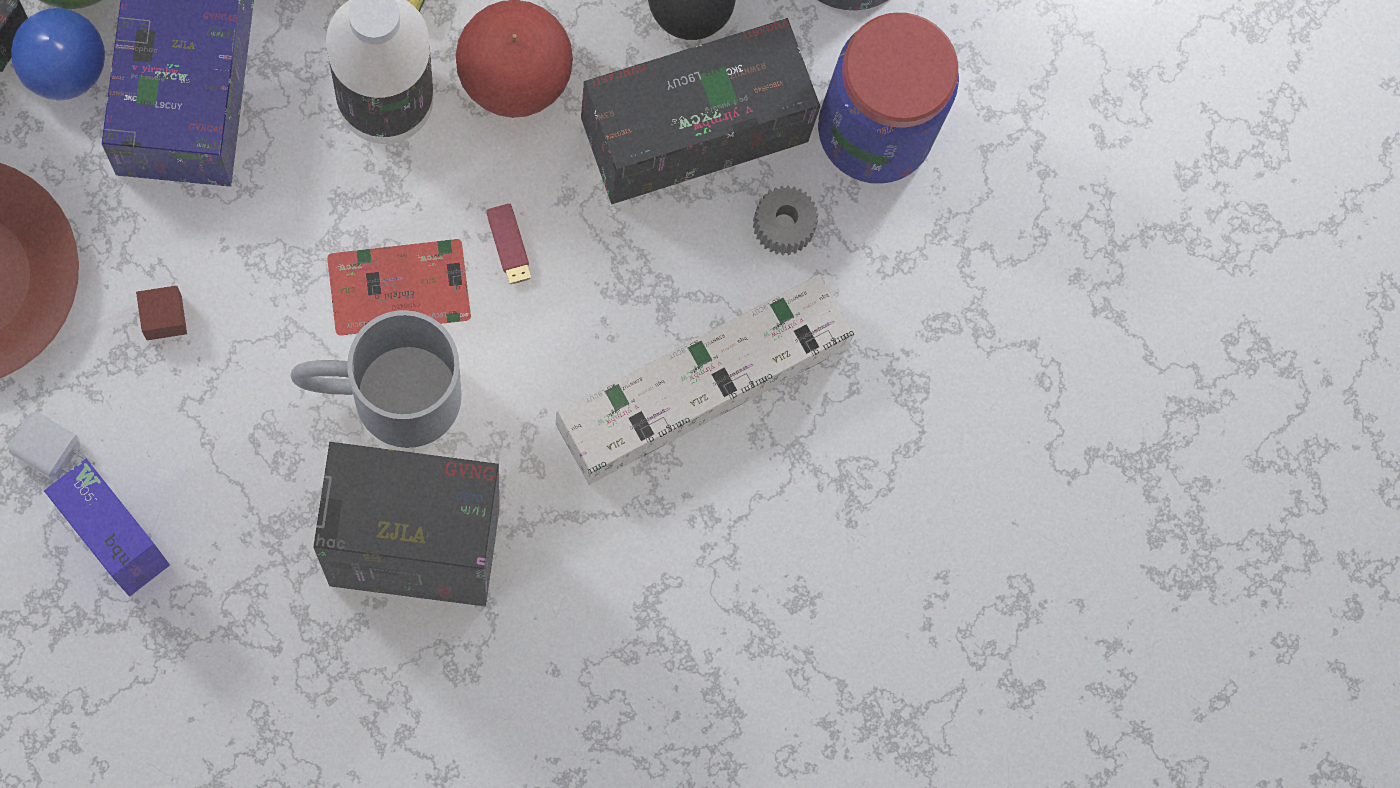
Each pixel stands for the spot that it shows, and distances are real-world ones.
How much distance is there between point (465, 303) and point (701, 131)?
189mm

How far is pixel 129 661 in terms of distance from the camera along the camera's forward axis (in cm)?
177.1

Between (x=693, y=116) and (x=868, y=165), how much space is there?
4.73 inches

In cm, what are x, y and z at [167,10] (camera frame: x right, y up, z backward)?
(-33.0, 23.8, -178.8)

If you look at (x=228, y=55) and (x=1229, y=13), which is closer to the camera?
(x=228, y=55)

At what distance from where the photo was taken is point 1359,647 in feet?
5.983

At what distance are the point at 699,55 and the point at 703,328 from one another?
0.572 ft

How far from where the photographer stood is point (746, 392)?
70.71 inches

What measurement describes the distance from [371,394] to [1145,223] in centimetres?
51.2

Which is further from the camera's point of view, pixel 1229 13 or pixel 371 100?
pixel 1229 13

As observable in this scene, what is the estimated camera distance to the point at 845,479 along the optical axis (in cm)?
182.5

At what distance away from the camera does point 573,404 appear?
70.19 inches

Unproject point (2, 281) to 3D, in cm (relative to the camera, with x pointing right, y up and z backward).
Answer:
(-43.8, 7.1, -181.2)

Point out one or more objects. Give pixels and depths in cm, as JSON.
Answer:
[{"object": "box", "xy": [704, 379], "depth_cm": 179.2}, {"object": "gear", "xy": [789, 207], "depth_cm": 184.2}]

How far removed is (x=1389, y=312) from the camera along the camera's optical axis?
187.2 centimetres

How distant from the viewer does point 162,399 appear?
180.7 centimetres

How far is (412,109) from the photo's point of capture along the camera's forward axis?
180.4 centimetres
